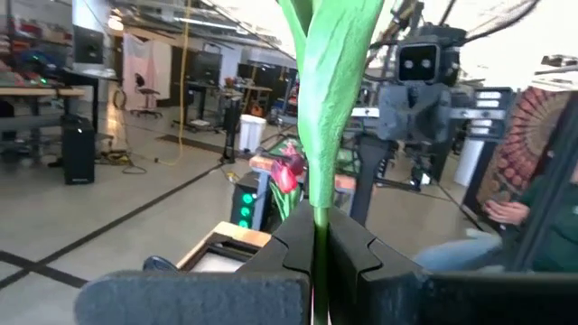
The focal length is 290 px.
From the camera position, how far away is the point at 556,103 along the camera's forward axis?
9.214 ft

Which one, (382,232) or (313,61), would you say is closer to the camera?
(313,61)

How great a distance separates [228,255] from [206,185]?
9.143ft

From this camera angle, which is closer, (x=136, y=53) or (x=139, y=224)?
(x=139, y=224)

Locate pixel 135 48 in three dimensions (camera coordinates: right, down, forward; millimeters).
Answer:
(-2704, -2026, 5037)

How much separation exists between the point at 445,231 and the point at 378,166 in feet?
10.54

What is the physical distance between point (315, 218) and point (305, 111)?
0.03m

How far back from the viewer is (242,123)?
15.612 feet

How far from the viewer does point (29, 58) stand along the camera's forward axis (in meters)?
3.05

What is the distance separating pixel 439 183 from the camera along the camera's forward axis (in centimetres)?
493.5

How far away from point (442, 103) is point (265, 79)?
5360mm

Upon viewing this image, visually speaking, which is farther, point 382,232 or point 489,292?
point 382,232

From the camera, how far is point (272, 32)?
17.527ft

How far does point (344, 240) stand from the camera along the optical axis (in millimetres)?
72

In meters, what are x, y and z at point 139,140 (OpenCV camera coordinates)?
(-2.396, -0.390, 4.614)

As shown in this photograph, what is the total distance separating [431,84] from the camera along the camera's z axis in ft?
1.08

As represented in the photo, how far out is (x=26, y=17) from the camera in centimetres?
369.5

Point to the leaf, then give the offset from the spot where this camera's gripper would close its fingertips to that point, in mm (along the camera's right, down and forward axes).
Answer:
[330, 98], offset (1, -38, -27)
